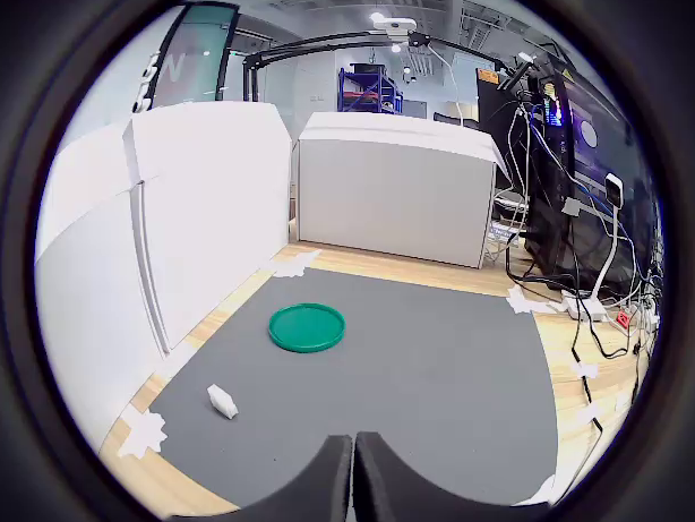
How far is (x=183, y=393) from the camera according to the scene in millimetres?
239

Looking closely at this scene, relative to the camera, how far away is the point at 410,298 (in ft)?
1.394

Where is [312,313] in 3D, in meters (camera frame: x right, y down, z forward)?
(-0.041, 0.062, 0.380)

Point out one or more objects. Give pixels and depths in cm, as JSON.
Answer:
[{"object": "white terminal", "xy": [223, 401], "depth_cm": 22.1}, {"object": "green lid", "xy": [307, 326], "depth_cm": 35.6}]

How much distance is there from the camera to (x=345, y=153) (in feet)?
1.645

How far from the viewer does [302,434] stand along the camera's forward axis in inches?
8.63

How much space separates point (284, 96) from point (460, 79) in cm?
305.2

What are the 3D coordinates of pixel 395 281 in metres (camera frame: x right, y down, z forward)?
(0.069, 0.029, 0.466)

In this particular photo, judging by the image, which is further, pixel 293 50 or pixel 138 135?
pixel 293 50

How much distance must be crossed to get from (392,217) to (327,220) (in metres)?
0.115

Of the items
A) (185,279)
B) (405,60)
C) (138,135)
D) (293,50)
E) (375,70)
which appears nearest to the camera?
(138,135)

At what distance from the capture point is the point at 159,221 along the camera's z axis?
0.826ft

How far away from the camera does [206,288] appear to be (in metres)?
0.358

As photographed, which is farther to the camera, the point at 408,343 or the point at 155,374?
the point at 408,343

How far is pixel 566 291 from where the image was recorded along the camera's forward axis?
0.415 meters

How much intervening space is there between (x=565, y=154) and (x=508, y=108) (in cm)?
18.6

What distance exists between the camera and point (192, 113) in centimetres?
27.7

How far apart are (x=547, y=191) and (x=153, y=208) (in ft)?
1.965
